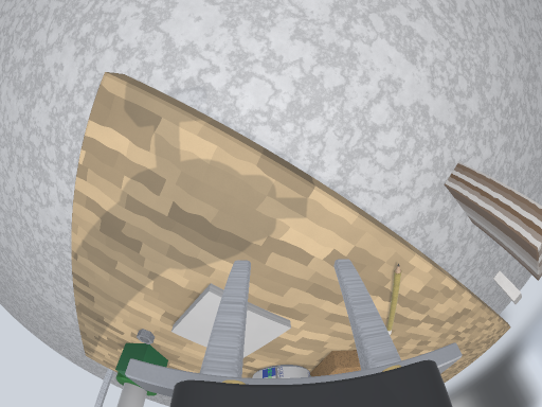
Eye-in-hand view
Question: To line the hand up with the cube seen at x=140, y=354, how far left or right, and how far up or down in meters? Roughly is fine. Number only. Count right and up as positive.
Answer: (-0.18, -0.21)

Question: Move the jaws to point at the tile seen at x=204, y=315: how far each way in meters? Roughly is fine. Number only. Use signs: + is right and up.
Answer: (-0.07, -0.11)

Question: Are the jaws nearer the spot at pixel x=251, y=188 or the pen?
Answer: spot at pixel x=251, y=188

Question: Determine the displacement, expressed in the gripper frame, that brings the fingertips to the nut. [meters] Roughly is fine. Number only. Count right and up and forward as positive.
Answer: (-0.16, -0.17, 0.04)

